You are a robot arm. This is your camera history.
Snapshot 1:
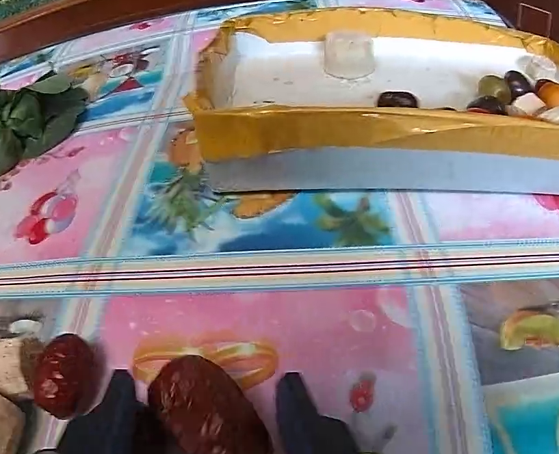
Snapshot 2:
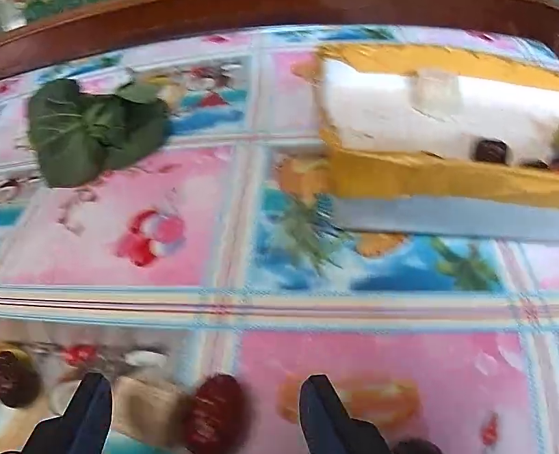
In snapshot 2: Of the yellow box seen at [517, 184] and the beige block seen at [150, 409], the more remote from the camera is the yellow box.
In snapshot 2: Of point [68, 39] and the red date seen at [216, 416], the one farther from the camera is point [68, 39].
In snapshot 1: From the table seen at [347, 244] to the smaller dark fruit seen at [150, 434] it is 11 centimeters.
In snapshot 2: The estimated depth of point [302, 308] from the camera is 18 centimeters.
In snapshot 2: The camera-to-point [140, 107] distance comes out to 32 centimeters.
